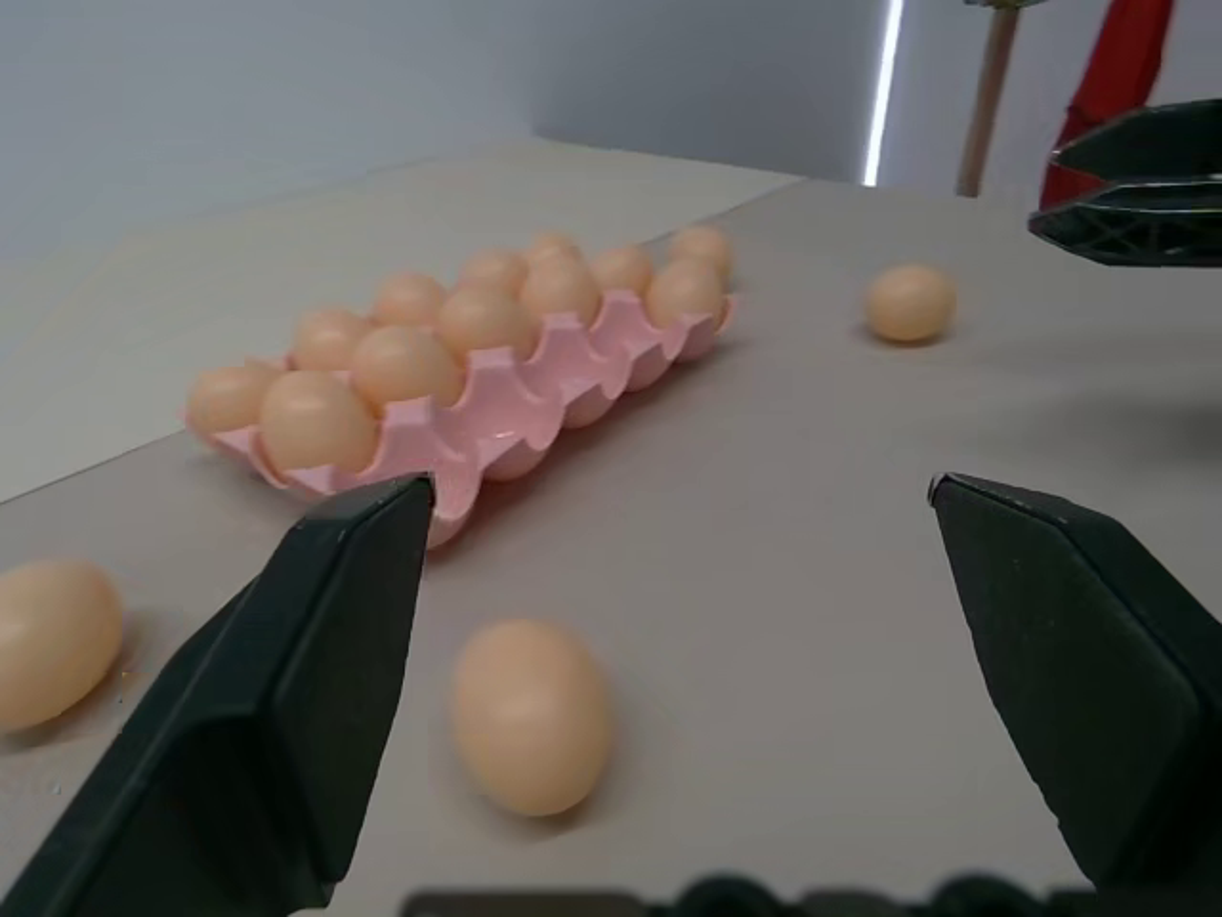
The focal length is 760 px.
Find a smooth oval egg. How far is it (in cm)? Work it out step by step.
Location: (316, 425)
Edge pixels: (260, 420), (376, 423)
Apparent size = √((376 - 260)² + (423 - 420)²) = 116 px
Actual size ≈ 3.9 cm
Distance from the camera = focal length · actual size / apparent size = 760 · 3.9 / 116 = 25.6 cm
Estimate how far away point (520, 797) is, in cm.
16.8
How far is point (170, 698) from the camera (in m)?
0.061
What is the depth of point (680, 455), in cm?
31.0
